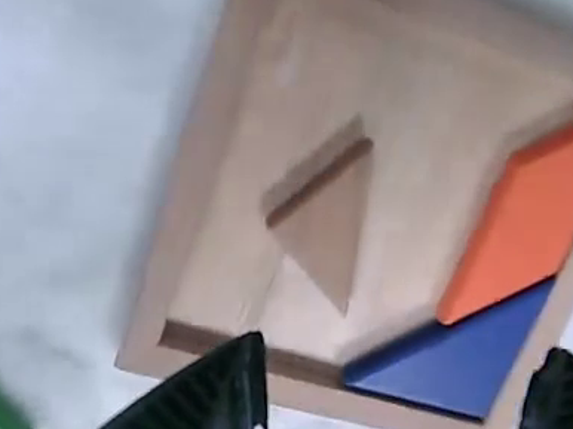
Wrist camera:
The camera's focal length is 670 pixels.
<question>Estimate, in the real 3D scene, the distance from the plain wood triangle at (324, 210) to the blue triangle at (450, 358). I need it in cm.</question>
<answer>6.0 centimetres</answer>
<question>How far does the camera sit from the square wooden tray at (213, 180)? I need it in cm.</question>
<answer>17.2 centimetres</answer>
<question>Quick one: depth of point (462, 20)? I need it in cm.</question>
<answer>16.8 centimetres</answer>
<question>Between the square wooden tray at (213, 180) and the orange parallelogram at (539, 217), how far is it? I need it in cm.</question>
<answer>9.0 centimetres</answer>
